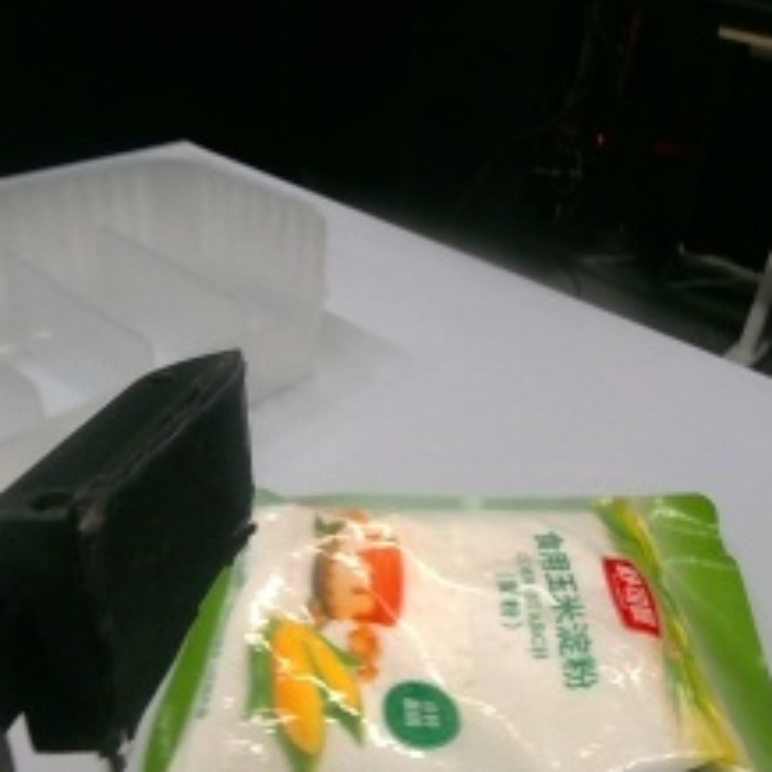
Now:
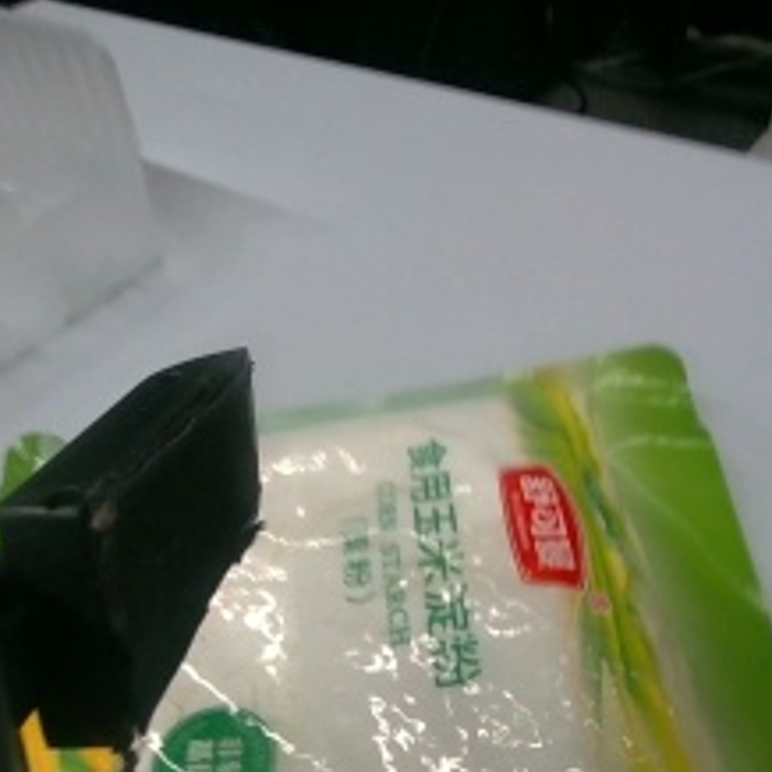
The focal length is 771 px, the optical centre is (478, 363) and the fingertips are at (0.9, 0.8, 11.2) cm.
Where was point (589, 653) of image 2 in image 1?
[669, 678]
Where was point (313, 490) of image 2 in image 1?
[472, 552]
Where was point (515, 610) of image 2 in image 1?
[618, 645]
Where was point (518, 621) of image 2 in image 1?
[621, 652]
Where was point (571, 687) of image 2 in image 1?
[659, 697]
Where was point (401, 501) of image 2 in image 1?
[535, 567]
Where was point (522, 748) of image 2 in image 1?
[628, 732]
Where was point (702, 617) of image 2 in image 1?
[731, 682]
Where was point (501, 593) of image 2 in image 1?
[609, 633]
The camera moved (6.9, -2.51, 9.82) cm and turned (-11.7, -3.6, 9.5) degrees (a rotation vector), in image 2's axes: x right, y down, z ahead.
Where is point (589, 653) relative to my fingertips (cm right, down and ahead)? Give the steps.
In image 1: (669, 678)
Lens distortion: small
Corrected for the turn = (669, 678) rotated by (11.7, 3.6, -9.5) degrees = (744, 473)
Disparity in y = 473 - 653 = -180 px
Pixels from centre = 473 - 363 = 110 px
Depth = (focal length * move down - pixels from centre * move ahead) / disparity = (771 * (-2.51) - 110 * 9.82) / (-180) = (-1935.21 - 1080.2) / (-180) = -3015.41 / (-180) = 16.8 cm
Right of the camera = (x - centre x) * depth / focal length = (589 - 478) * 16.8 / 771 = 2.4 cm
Down from the camera = (y - centre y) * depth / focal length = (653 - 363) * 16.8 / 771 = 6.3 cm
From the fingertips = (right, down, depth) - fingertips = (2.4, 6.3, 16.8) - (0.9, 0.8, 11.2) = (1.5, 5.5, 5.6) cm
Between the fingers? no
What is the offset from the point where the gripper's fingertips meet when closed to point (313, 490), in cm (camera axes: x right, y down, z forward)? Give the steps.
In image 1: (472, 552)
Lens distortion: small
Corrected for the turn = (472, 552) rotated by (11.7, 3.6, -9.5) degrees = (538, 386)
Disparity in x = 538 - 313 = 225 px
Pixels from centre = 538 - 478 = 60 px
Depth = (focal length * move right - pixels from centre * move ahead) / disparity = (771 * 6.9 - 60 * 9.82) / 225 = (5319.9 - 589.2) / 225 = 4730.7 / 225 = 21.0 cm
Right of the camera = (x - centre x) * depth / focal length = (313 - 478) * 21.0 / 771 = -4.5 cm
Down from the camera = (y - centre y) * depth / focal length = (490 - 363) * 21.0 / 771 = 3.5 cm
From the fingertips = (right, down, depth) - fingertips = (-4.5, 3.5, 21.0) - (0.9, 0.8, 11.2) = (-5.4, 2.7, 9.8) cm
Between the fingers? no
